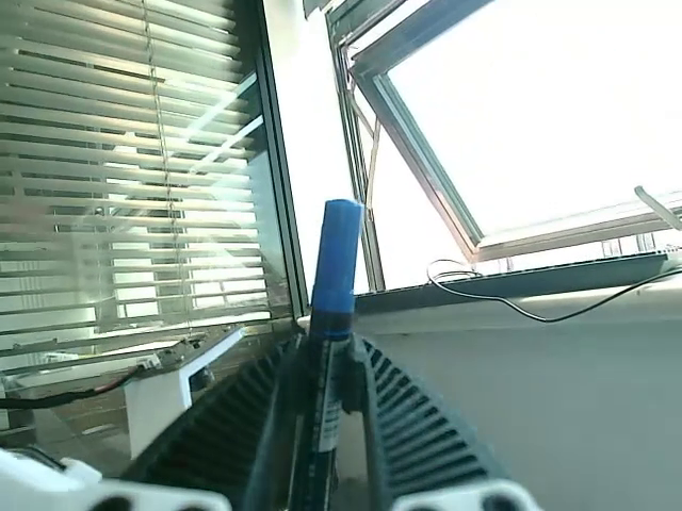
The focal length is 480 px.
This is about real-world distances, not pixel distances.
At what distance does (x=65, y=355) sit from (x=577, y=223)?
86.1 centimetres

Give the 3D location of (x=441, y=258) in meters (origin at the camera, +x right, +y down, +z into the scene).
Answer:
(0.195, 0.005, 1.056)

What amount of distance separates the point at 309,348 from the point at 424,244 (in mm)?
926

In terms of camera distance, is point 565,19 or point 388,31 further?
point 388,31

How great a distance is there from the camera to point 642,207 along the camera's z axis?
806mm

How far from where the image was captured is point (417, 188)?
1053 millimetres

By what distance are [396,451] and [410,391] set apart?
19 mm

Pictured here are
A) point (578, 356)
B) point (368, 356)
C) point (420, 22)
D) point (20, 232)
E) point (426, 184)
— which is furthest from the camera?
point (426, 184)

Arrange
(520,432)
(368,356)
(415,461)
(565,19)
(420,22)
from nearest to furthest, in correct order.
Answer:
(415,461) < (368,356) < (520,432) < (565,19) < (420,22)

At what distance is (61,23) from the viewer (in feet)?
2.318

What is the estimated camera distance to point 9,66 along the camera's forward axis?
65.6 centimetres

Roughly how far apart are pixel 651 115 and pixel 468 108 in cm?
31.2

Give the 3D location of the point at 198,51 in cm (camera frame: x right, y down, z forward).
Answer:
(-26.6, -35.2, 83.1)

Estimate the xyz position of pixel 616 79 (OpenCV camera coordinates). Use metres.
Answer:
(0.406, -0.273, 0.743)

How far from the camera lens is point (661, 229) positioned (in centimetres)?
78.5

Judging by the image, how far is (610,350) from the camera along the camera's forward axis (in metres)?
0.433

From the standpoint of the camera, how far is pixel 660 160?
0.752 m

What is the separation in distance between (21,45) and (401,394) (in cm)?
80.9

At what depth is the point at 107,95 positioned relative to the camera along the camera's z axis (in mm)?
728

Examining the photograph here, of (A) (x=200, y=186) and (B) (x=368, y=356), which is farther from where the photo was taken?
(A) (x=200, y=186)

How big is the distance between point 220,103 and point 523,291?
2.040ft

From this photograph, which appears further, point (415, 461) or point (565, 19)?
point (565, 19)

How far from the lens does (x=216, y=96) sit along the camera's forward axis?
0.835 metres
